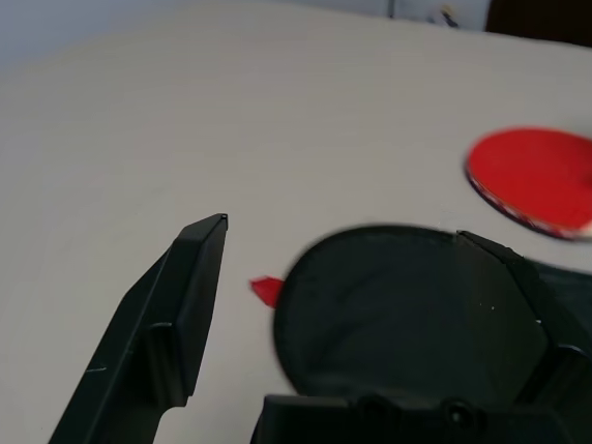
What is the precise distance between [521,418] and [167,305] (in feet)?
0.211

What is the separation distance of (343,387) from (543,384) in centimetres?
17.9

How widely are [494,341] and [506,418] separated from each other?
4.4 centimetres

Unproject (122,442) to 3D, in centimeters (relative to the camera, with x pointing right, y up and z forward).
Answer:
(-2.9, -3.6, 6.8)

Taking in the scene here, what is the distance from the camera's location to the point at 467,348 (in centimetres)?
25.7

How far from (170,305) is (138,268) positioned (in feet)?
0.821

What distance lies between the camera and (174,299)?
3.30 inches

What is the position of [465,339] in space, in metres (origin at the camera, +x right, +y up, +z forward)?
(0.109, -0.076, 0.261)

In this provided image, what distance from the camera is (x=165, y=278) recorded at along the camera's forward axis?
90 millimetres

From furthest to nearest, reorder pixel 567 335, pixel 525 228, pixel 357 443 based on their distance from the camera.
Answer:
1. pixel 525 228
2. pixel 567 335
3. pixel 357 443

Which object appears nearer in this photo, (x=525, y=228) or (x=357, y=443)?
(x=357, y=443)

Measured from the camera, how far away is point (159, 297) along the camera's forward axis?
84 mm

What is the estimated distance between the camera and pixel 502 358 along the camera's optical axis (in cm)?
9.5

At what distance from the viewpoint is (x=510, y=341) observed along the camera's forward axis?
9.2 cm

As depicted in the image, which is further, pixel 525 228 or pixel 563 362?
pixel 525 228

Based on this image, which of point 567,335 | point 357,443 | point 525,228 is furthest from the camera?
point 525,228

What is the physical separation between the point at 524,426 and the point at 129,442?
64 mm

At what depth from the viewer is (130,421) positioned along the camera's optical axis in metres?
0.072

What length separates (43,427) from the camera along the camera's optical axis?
0.225 m

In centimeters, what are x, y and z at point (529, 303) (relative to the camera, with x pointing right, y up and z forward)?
(5.0, -1.7, 8.6)

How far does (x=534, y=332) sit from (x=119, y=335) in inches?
3.20

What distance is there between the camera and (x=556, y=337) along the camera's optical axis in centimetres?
7.8
